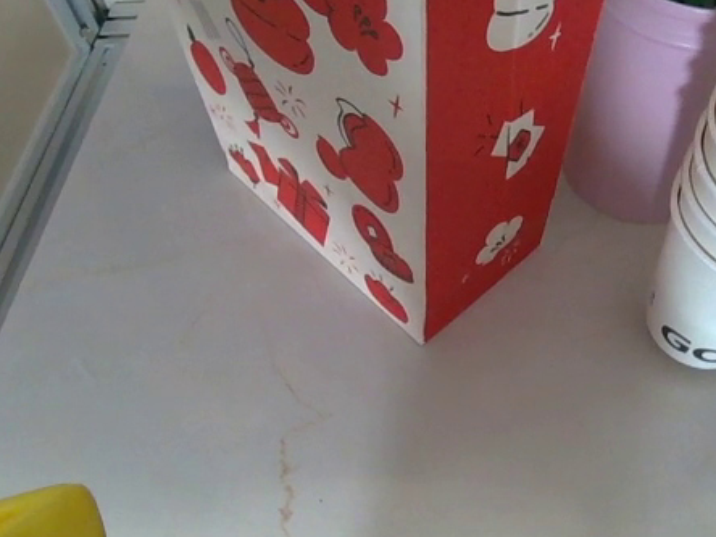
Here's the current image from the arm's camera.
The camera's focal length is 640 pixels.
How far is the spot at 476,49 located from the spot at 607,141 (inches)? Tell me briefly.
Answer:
About 7.3 inches.
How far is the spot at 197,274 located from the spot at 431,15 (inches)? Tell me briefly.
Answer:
About 10.7 inches.
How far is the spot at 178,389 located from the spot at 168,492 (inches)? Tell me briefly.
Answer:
About 2.4 inches.
